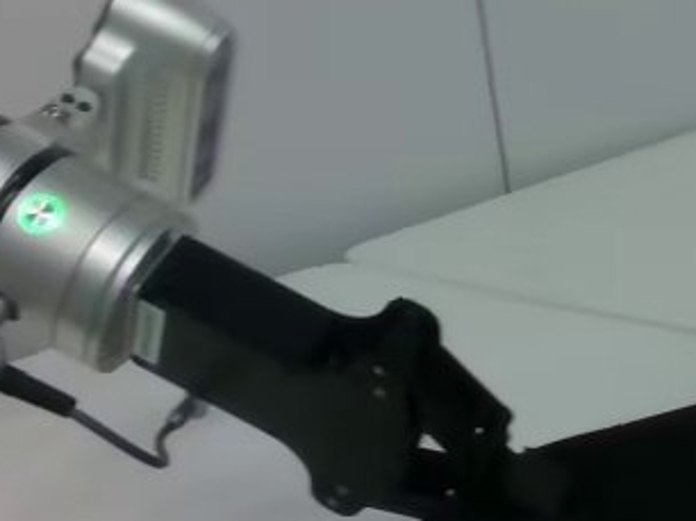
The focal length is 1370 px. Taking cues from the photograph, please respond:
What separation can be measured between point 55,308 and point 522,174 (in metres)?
0.701

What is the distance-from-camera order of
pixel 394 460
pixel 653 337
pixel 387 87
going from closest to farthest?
pixel 394 460 → pixel 653 337 → pixel 387 87

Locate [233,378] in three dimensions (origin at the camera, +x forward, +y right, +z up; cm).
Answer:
(47.0, -3.8, -3.9)

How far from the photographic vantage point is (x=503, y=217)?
3.321 ft

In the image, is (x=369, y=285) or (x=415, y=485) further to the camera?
(x=369, y=285)

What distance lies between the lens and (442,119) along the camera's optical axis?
1080 mm

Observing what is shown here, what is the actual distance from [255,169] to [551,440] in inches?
18.95

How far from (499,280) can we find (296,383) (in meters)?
0.398

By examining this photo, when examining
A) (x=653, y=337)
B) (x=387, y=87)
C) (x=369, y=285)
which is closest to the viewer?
(x=653, y=337)

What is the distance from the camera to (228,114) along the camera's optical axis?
1.000m

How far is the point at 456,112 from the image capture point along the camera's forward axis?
1.084 metres

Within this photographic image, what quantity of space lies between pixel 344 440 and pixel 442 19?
0.655 meters

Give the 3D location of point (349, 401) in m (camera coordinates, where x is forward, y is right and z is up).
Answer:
(0.459, 0.001, -0.046)

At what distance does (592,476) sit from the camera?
0.517 meters

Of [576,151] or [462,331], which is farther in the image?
[576,151]

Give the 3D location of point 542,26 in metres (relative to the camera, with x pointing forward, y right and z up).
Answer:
(1.110, 0.158, 0.192)

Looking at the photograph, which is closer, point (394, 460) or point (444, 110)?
point (394, 460)

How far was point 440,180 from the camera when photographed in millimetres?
1086

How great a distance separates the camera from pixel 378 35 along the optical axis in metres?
1.046

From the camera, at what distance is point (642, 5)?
1.154 metres

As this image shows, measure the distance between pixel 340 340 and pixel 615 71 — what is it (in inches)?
29.54

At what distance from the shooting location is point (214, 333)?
0.462m

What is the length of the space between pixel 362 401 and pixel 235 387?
4.5 cm
